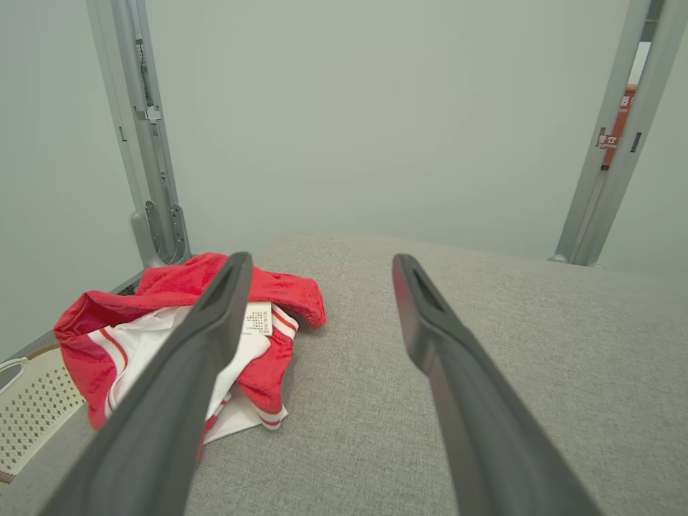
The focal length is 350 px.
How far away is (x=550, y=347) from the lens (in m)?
0.324

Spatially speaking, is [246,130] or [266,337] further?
[246,130]

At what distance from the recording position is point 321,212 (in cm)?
87.2

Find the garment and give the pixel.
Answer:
[173, 317]

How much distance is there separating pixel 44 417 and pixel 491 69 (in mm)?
1045

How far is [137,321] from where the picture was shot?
0.922 feet

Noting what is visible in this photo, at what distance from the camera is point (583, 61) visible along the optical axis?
2.005ft

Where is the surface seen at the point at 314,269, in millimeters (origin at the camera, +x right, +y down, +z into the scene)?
(-37, 14, 443)

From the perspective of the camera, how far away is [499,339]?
331 mm

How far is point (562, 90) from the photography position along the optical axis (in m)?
0.638

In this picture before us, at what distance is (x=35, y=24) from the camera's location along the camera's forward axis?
554 millimetres

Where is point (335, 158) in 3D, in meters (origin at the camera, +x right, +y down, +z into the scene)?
(-0.019, -0.232, 0.799)

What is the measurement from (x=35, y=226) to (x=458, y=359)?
0.857m

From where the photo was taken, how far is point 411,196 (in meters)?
0.796

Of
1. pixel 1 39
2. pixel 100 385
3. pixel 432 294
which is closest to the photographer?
pixel 432 294

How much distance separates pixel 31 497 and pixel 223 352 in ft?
0.880

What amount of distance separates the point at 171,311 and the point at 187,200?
77.2 cm

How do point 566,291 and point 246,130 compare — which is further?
point 246,130
